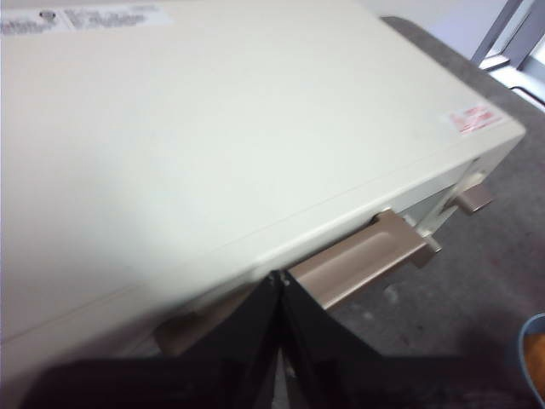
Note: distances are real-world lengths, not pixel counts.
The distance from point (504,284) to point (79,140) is 46.9 cm.
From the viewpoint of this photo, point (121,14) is 26.2 cm away.
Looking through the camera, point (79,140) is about 17.8 cm away.
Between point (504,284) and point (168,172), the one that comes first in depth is point (168,172).
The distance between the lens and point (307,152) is 20.6 cm.
